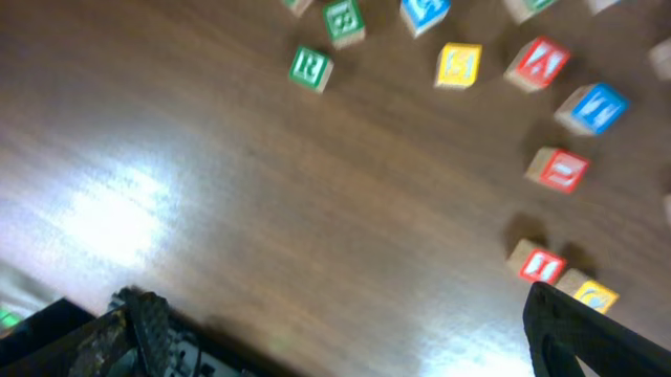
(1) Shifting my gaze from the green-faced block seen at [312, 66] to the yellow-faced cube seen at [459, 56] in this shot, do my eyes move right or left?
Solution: Right
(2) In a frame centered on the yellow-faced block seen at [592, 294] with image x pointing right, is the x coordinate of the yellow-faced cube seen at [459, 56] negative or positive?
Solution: Negative
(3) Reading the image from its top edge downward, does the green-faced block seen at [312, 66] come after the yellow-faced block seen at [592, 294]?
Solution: No
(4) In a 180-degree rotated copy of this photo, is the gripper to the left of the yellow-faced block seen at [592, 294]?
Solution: No
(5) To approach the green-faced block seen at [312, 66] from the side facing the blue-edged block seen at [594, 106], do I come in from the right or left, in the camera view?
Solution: Right
